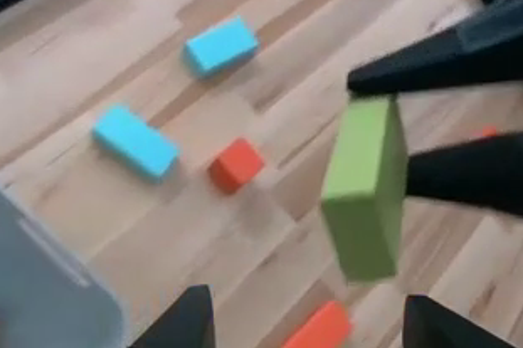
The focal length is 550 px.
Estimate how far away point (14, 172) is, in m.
0.386
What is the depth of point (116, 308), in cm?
32.2
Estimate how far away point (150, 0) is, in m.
0.460
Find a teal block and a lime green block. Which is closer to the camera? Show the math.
Teal block: pixel (123, 133), depth: about 41.0 cm
Lime green block: pixel (364, 192), depth: about 12.7 cm
Comparison: 12.7 < 41.0
Closer: lime green block
